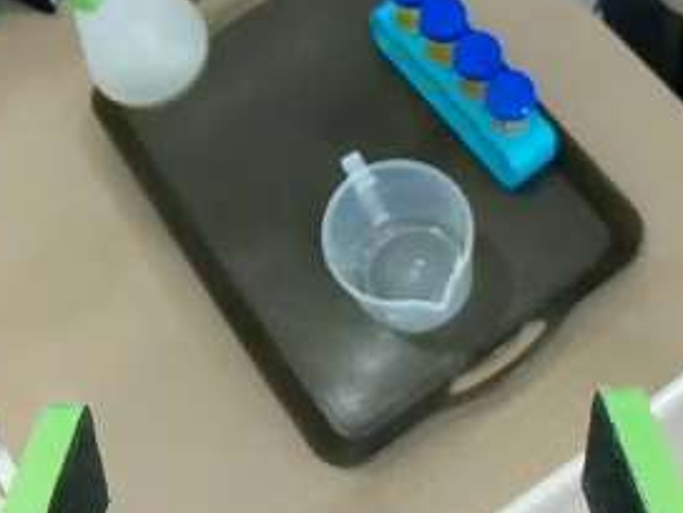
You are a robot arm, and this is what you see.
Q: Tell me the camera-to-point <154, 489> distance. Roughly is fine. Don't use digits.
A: six hundred seventy-four millimetres
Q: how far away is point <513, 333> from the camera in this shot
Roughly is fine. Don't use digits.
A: six hundred fifty-five millimetres
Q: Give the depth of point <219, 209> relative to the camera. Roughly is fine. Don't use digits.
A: seven hundred twenty-two millimetres
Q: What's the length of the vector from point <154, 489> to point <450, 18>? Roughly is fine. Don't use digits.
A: four hundred eight millimetres
